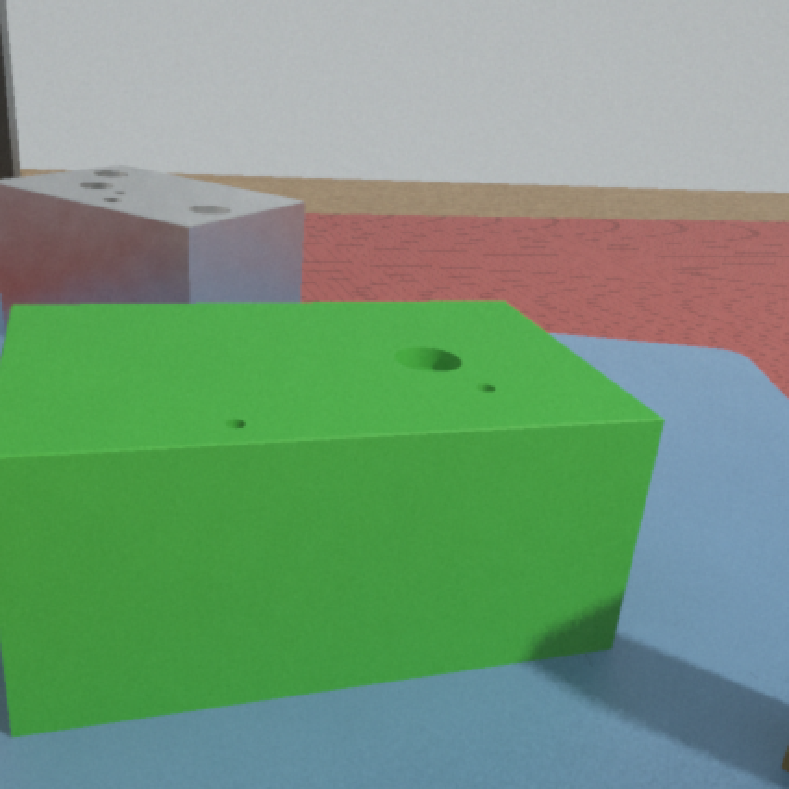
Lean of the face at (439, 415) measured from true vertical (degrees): 90
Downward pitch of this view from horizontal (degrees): 22
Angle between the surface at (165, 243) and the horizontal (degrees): 90
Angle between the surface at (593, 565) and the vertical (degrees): 0
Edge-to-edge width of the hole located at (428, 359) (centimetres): 2
